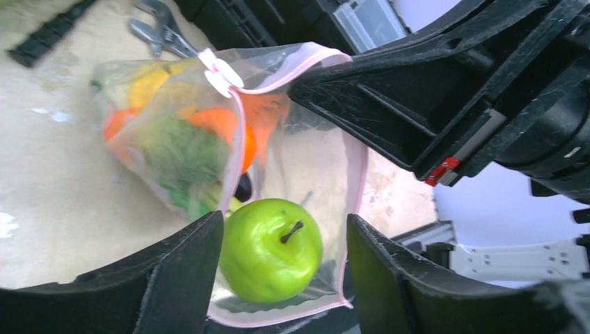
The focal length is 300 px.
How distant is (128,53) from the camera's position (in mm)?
399

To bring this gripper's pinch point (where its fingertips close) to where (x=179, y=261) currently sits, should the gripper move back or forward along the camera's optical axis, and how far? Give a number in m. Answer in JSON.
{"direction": "back", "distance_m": 0.056}

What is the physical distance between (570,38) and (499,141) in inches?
1.91

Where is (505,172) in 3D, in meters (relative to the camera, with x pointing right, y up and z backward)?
(0.529, -0.010, -0.761)

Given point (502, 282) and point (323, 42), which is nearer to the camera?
point (323, 42)

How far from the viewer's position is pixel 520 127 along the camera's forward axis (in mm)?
137

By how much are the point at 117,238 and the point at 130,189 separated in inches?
2.35

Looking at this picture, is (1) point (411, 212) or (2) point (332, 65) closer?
(2) point (332, 65)

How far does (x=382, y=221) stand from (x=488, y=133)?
0.563 meters

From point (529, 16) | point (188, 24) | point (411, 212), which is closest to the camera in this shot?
point (529, 16)

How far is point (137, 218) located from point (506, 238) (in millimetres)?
850

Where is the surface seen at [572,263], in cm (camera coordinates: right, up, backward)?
(36.8, -12.8, -39.9)

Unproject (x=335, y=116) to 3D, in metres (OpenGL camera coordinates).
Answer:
(0.020, 0.028, -0.165)

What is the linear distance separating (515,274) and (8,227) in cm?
65.1

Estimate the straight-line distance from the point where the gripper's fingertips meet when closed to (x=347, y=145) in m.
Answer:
0.081

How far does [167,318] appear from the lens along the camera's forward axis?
0.084 metres

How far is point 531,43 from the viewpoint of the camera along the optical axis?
12.5 centimetres

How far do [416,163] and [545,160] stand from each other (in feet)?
0.224

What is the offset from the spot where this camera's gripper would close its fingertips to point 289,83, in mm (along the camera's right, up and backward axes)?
(2, 70, -12)

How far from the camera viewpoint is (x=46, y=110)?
0.333m

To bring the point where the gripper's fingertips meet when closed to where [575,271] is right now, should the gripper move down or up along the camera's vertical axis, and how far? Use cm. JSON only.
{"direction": "down", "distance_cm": 11.3}

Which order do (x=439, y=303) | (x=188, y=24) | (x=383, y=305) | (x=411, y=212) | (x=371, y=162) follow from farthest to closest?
(x=411, y=212), (x=371, y=162), (x=188, y=24), (x=383, y=305), (x=439, y=303)

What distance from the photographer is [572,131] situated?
5.81 inches

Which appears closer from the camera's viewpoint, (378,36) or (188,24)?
(378,36)

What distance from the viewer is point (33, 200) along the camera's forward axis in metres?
0.312

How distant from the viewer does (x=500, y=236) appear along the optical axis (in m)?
0.782

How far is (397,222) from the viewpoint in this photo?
2.357 feet
